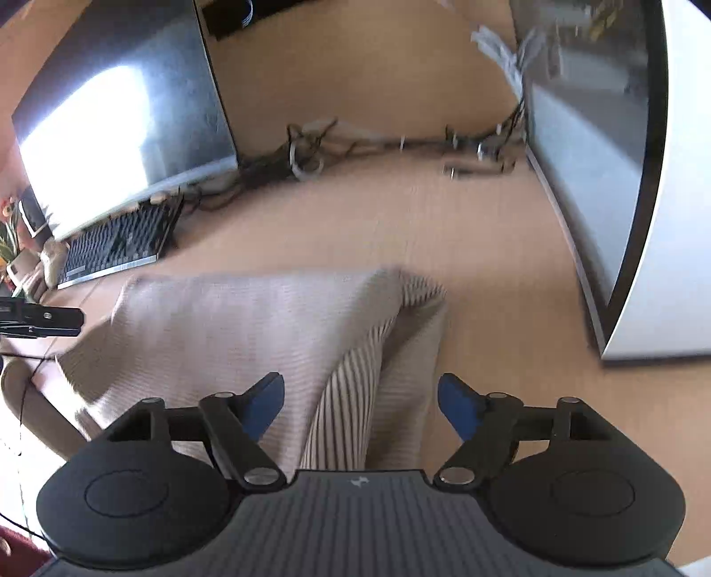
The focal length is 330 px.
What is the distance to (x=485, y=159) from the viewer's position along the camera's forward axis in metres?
0.416

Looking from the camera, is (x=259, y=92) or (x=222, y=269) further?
(x=259, y=92)

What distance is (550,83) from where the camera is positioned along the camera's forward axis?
234mm

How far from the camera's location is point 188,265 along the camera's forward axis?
16.27 inches

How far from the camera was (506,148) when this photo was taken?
0.409m

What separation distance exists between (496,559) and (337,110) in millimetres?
569

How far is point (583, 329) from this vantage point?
0.200 m

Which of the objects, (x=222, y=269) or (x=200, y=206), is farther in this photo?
(x=200, y=206)

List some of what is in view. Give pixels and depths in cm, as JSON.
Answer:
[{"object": "large dark monitor", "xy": [120, 116], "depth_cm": 35.6}, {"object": "black keyboard", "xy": [120, 242], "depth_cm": 48.8}, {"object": "light wooden desk", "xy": [489, 275], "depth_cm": 26.3}]

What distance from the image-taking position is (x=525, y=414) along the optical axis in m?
0.080

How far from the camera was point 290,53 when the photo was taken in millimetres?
413

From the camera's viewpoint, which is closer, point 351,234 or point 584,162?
point 584,162

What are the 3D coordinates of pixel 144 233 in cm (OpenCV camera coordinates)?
(-36.6, -12.8, 47.1)

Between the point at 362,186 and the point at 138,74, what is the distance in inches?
15.09

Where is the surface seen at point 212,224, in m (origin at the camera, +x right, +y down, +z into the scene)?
(-0.237, -0.136, 0.489)

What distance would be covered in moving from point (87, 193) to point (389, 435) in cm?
71.5

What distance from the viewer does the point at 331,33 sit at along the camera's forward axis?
37.8cm

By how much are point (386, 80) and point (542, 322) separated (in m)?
0.425
